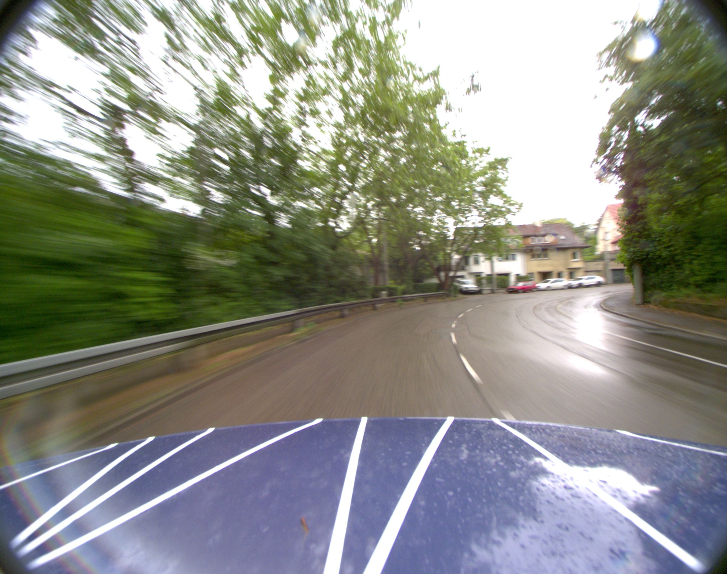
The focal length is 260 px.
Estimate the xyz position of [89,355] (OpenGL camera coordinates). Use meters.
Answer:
(-5.46, -1.30, -5.07)

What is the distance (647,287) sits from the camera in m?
12.7

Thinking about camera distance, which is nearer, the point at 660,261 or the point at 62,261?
the point at 62,261

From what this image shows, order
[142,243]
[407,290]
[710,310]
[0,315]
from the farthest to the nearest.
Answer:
[407,290], [710,310], [142,243], [0,315]

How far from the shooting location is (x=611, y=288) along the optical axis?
32377 millimetres

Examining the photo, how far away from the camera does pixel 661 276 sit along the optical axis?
1201 cm

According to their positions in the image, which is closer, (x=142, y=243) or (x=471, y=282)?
(x=142, y=243)

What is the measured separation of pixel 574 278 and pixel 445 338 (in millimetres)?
40952

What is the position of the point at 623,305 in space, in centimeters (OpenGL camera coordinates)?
(1493, -93, -1472)

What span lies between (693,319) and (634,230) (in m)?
5.49

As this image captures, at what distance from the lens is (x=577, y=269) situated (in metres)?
37.4

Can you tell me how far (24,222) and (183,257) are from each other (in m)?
3.06

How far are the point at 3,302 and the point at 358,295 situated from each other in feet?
49.0

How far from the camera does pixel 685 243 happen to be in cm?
1028

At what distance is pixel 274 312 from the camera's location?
400 inches

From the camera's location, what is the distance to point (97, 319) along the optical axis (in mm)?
5329

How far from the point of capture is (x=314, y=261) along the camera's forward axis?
12.6 m

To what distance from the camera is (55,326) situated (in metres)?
4.51

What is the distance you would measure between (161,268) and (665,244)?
62.6 feet

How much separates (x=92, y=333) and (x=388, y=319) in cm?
1056

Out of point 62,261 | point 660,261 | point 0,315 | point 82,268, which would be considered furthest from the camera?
point 660,261

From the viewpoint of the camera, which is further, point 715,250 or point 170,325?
point 715,250

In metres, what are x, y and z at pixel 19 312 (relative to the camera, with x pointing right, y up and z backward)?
(-5.04, -0.34, -3.73)
